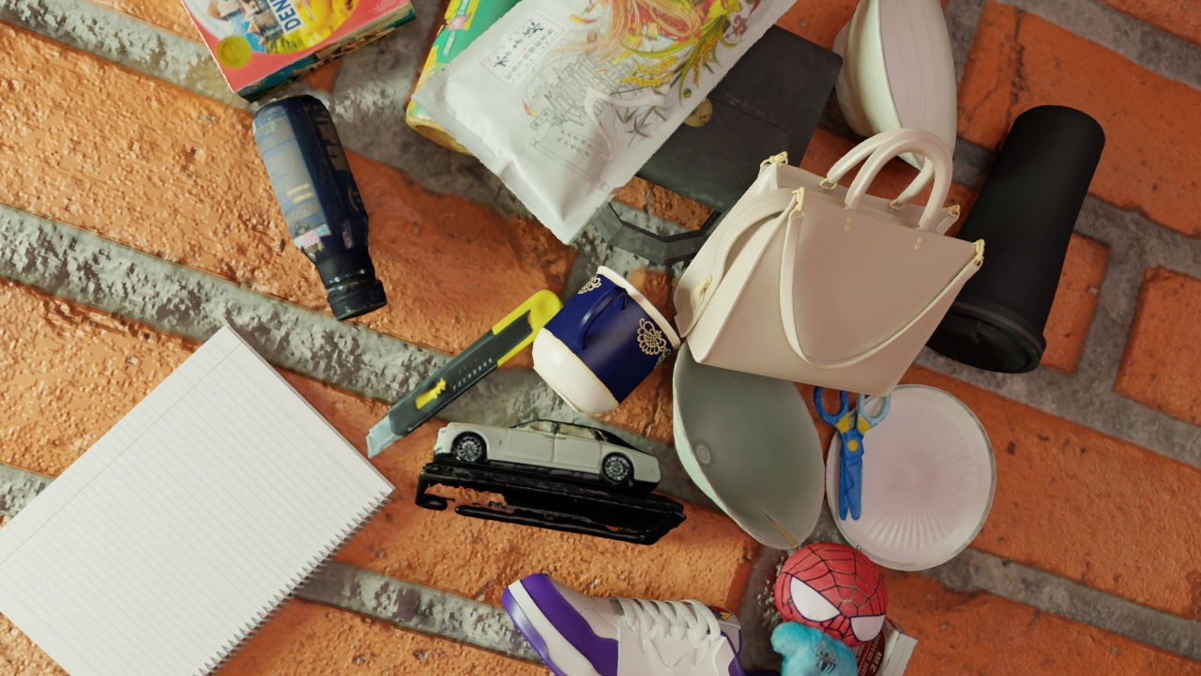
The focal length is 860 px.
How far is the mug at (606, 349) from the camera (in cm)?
63.3
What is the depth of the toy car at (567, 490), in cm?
64.6
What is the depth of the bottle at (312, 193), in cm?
62.4
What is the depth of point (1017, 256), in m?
0.65
